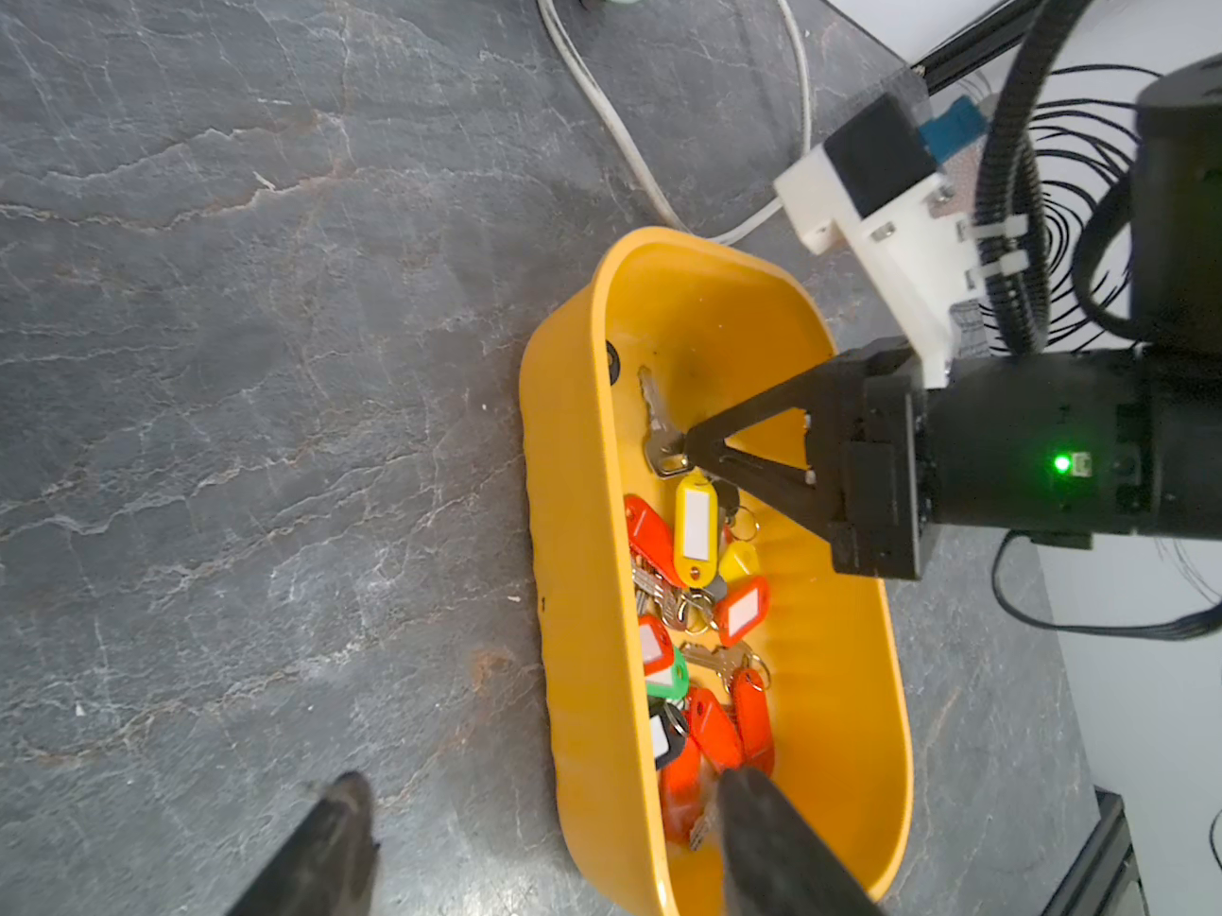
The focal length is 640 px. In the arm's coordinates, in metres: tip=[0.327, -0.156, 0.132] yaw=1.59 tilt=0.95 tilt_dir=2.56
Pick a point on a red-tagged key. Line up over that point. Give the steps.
Red-tagged key: pixel (745, 684)
Spot straight below the gripper: (287, 710)
Error right in the picture ~ 0.210 m
Error up in the picture ~ -0.004 m
Picture right, in the arm's axes = (cos(yaw), sin(yaw)) = (cos(1.59), sin(1.59)) = (-0.019, 1.000)
Picture up, in the arm's axes = (-sin(yaw), cos(yaw)) = (-1.000, -0.019)
Move = error right * picture right + error up * picture up = 0.210 * (-0.019, 1.000) + (-0.004) * (-1.000, -0.019) = (0.000, 0.210) m
New position = tip + move = (0.327, -0.156) + (0.000, 0.210) = (0.327, 0.054) m
Length of the move = sqrt(0.000**2 + 0.210**2) = 0.210 m
Already lined up (within 0.02 m)? 0.210 >= 0.02, so no
